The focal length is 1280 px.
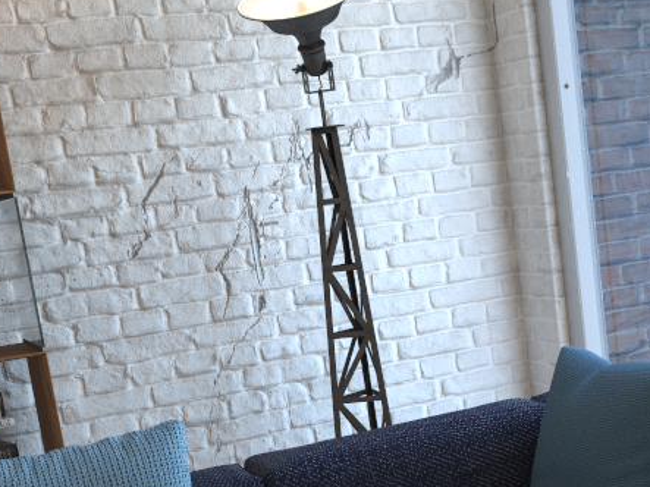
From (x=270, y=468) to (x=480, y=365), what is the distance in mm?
1439

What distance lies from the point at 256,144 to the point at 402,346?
0.78 metres

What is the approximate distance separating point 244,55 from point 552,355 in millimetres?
1332

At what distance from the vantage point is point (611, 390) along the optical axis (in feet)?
9.13

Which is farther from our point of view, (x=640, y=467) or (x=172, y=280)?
(x=172, y=280)

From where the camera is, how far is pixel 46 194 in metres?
3.74

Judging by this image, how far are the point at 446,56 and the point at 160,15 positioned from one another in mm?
905

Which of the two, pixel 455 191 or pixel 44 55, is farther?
pixel 455 191

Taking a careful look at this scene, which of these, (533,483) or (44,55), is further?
(44,55)

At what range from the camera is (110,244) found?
380 cm

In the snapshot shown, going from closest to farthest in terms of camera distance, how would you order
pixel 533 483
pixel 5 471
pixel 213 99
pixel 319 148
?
pixel 5 471 < pixel 533 483 < pixel 319 148 < pixel 213 99

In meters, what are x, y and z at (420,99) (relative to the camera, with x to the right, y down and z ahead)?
(0.31, -0.45, 4.14)

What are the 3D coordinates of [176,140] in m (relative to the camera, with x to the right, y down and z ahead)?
(-0.42, -0.29, 3.87)

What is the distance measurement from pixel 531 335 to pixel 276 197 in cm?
97

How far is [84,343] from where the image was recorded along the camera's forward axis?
3.77 metres

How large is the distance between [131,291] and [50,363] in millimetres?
308

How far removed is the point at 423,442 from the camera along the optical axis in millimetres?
3038

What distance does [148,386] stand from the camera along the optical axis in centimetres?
383

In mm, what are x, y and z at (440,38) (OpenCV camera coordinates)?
(372, -638, 4162)

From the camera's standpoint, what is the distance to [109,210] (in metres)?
3.80

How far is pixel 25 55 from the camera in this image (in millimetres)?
3729

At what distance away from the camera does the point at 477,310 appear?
4.20 m

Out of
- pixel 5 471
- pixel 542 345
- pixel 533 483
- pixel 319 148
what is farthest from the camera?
pixel 542 345
